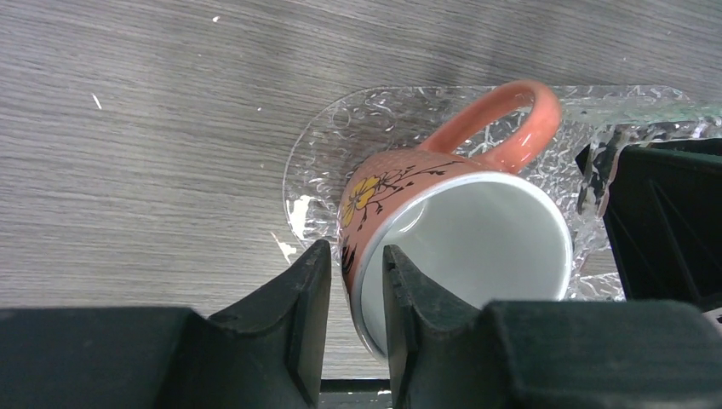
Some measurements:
[request] How much distance separates the camera from point (212, 212)?
[reply] 0.206 m
[request] Point (186, 83) — depth?
[reply] 0.181 m
[request] Find the distance between point (74, 215) and the camera.
[reply] 0.190 m
[request] Compute the depth of point (236, 50) in camera coordinates.
[reply] 0.181 m
[request] Report the depth difference of point (135, 250) with respect to point (53, 98).
[reply] 0.032 m
